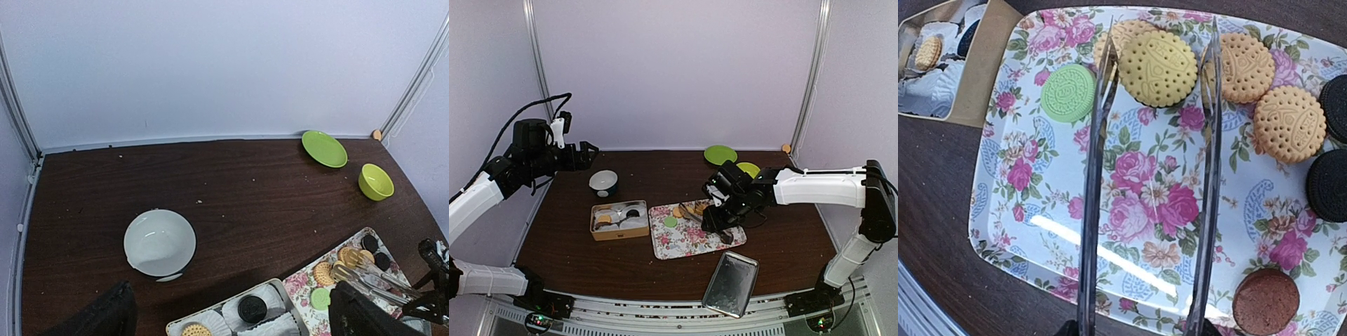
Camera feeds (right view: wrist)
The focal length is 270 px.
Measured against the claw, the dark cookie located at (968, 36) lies left.
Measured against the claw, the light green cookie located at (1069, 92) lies left.
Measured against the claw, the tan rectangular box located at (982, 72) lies left.
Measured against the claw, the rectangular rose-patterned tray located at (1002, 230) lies left.
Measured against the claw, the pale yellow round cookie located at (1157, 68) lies right.
